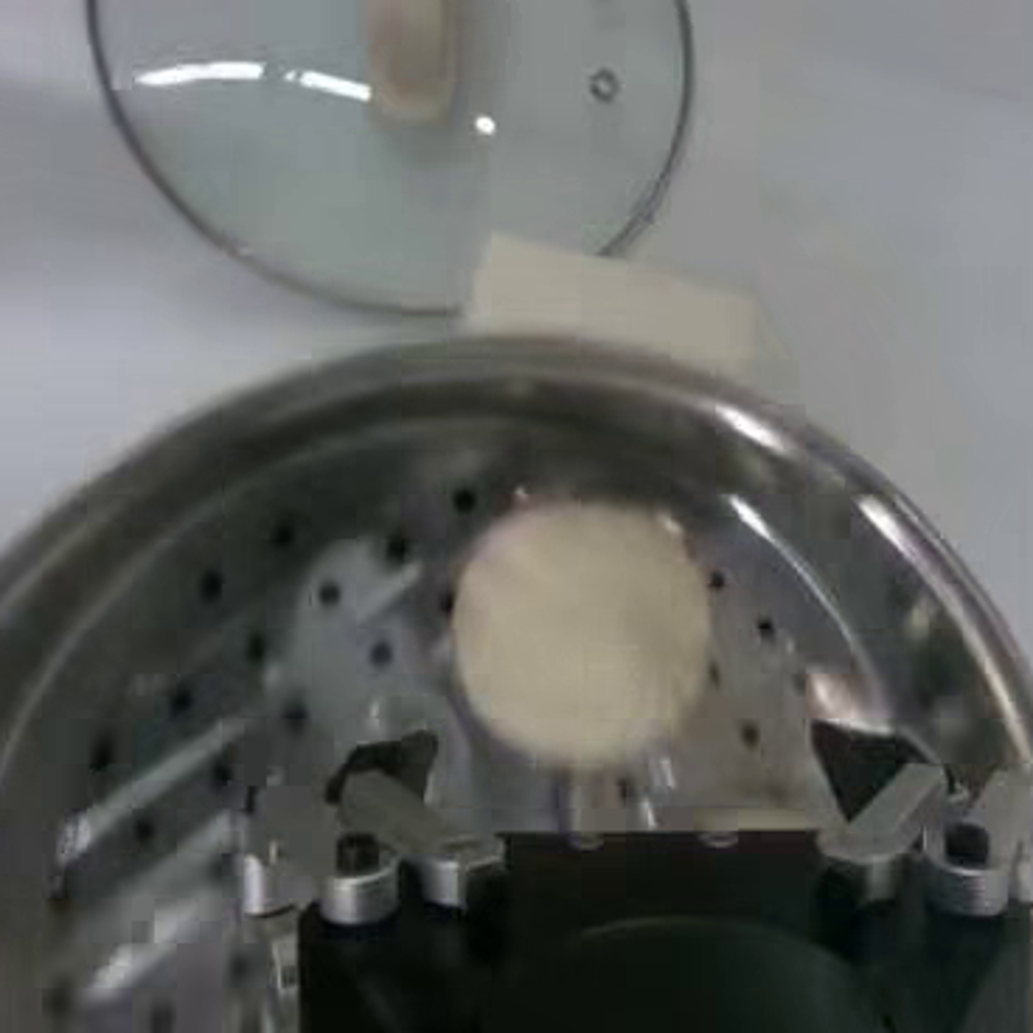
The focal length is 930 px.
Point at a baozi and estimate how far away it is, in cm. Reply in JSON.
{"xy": [576, 632], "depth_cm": 25.9}
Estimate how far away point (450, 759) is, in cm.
28.1
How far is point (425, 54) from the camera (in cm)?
41.9
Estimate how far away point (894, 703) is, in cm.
28.6
